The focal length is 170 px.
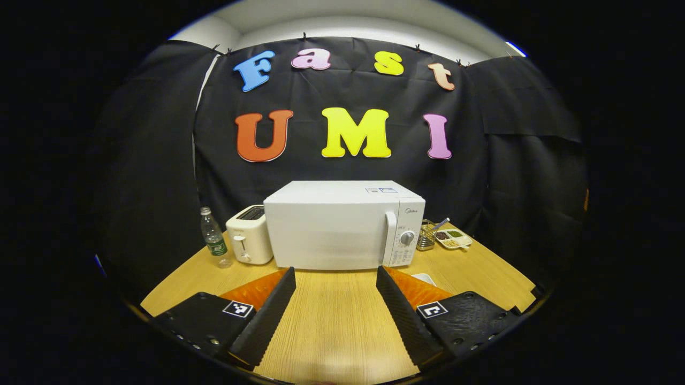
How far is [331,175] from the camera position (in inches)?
31.41

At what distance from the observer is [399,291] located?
0.308 ft

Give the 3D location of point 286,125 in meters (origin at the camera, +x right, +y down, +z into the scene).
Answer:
(-0.246, -0.374, 0.722)

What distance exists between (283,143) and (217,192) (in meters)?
0.46

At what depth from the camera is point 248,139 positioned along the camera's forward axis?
0.70m

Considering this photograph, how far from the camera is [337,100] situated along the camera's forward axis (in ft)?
2.38

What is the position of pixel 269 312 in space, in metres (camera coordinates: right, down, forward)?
(-0.042, 0.082, 0.075)

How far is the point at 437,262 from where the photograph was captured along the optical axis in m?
0.44

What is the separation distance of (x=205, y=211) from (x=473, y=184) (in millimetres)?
1228

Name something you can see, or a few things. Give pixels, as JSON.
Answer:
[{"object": "pale wooden tabletop", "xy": [337, 326]}]

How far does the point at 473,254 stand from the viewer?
0.44m

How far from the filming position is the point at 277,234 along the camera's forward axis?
393 millimetres

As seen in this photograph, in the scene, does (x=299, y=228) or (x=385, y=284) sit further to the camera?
(x=299, y=228)

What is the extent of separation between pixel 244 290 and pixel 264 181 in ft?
2.44

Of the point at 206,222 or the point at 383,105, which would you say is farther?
the point at 383,105

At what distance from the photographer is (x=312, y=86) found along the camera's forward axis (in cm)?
69.2

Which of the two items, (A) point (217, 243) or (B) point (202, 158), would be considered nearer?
(A) point (217, 243)

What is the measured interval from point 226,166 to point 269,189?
0.27 meters
